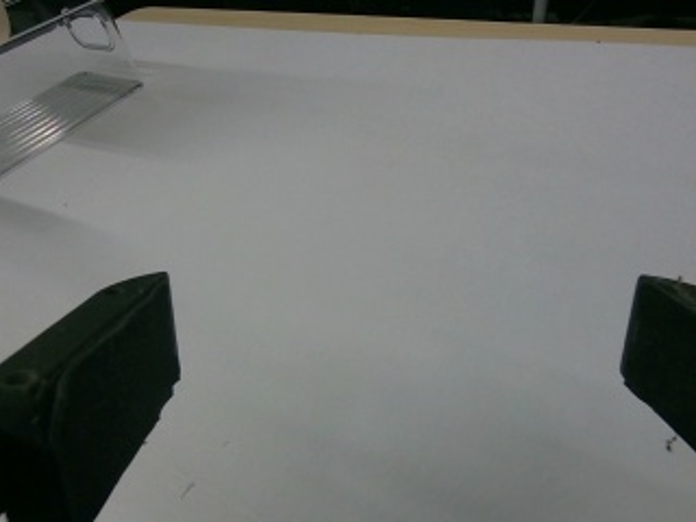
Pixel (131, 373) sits 7.2 centimetres from the camera.
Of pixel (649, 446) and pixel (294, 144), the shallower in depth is pixel (649, 446).
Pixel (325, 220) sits 25.3 centimetres from the camera.
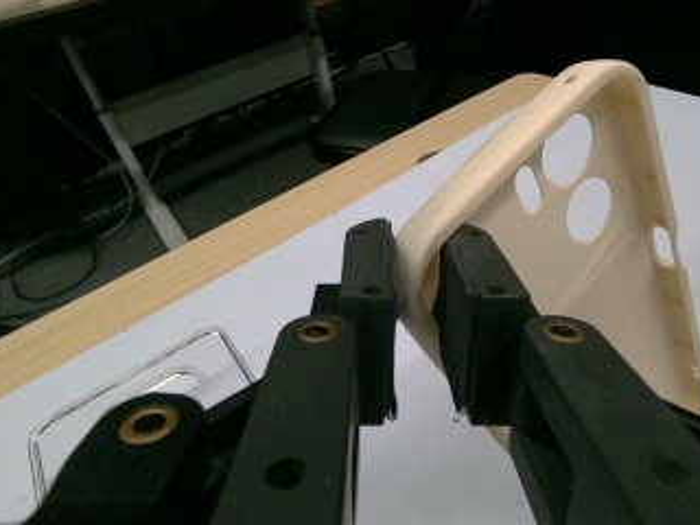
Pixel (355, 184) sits 50.5 centimetres from the camera.
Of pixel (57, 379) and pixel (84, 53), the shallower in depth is pixel (57, 379).
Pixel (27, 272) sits 152.4 centimetres from the camera.
